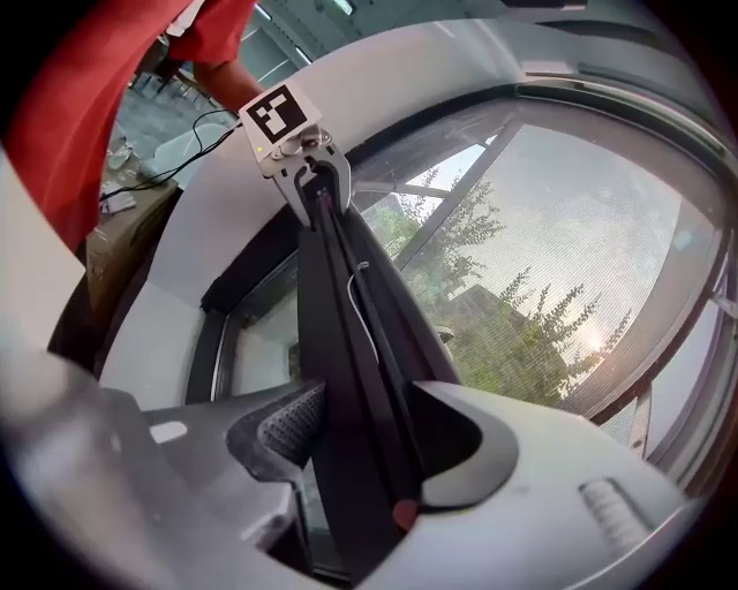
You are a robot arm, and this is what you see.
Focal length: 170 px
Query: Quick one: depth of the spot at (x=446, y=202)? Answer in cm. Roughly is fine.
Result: about 51 centimeters
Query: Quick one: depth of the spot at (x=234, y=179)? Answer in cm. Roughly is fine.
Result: about 33 centimeters
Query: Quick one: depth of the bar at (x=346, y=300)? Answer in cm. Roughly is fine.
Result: about 14 centimeters
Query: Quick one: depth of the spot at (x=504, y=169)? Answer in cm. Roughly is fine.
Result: about 39 centimeters
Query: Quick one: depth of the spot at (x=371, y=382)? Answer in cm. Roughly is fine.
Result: about 10 centimeters
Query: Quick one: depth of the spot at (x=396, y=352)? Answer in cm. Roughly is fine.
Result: about 11 centimeters
